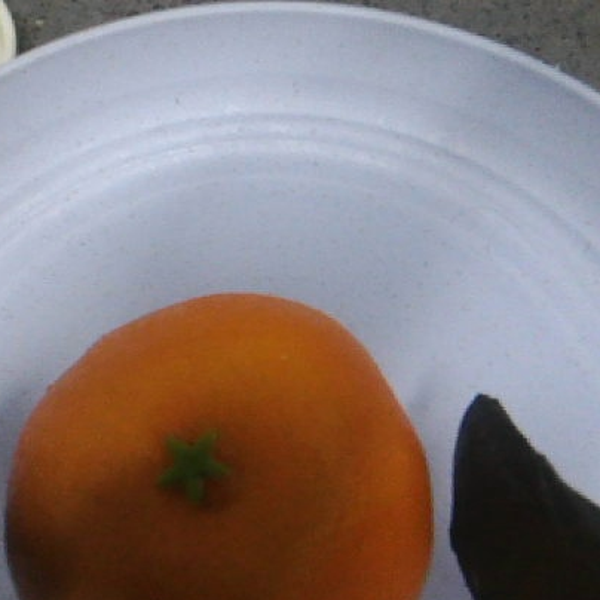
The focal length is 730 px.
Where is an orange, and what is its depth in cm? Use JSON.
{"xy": [219, 530], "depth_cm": 10.1}
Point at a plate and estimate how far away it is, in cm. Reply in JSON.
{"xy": [385, 170], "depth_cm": 18.3}
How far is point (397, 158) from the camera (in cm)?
18.2
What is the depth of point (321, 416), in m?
0.107
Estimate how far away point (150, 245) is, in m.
0.184
